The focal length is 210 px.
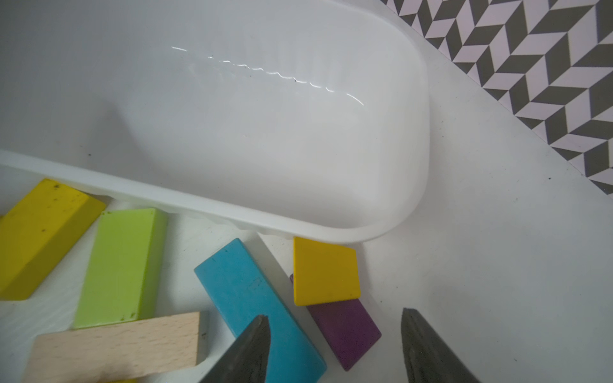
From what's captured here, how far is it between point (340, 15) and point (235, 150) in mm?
133

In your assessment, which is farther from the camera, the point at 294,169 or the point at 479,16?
the point at 479,16

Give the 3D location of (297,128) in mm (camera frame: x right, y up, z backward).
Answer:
(-18, 57, -188)

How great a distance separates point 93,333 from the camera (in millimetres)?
115

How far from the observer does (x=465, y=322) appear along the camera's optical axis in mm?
161

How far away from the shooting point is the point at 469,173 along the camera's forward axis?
219mm

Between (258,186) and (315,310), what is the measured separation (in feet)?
0.300

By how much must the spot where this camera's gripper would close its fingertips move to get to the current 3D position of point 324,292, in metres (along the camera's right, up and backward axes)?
(-0.001, 0.001, -0.028)

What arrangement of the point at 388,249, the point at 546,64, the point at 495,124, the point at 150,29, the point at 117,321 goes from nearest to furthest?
the point at 117,321 < the point at 388,249 < the point at 150,29 < the point at 546,64 < the point at 495,124

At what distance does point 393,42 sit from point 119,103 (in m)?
0.222

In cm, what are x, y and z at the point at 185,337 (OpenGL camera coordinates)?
(-7.5, -7.3, -12.0)

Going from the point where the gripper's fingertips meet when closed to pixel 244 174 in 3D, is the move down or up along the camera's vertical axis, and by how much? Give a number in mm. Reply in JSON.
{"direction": "up", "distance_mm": 68}

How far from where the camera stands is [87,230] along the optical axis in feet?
0.466

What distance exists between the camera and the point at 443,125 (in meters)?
0.240

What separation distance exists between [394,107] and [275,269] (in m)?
0.158

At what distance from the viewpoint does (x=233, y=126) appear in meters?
0.179

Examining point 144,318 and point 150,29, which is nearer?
point 144,318

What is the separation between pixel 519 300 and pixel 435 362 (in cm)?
17.6

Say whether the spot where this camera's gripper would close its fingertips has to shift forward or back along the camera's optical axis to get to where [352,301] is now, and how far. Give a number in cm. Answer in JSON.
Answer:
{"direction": "forward", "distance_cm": 4.9}

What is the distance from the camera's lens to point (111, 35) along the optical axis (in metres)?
0.183

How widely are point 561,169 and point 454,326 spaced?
0.230 m

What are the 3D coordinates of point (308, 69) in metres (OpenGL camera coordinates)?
(-0.010, 0.114, -0.203)

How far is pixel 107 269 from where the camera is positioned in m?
0.126

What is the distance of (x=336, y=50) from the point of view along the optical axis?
0.192 m

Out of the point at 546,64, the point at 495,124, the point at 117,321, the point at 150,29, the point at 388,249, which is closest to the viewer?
the point at 117,321

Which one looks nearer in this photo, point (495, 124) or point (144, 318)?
point (144, 318)

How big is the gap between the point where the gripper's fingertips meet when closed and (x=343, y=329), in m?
0.051
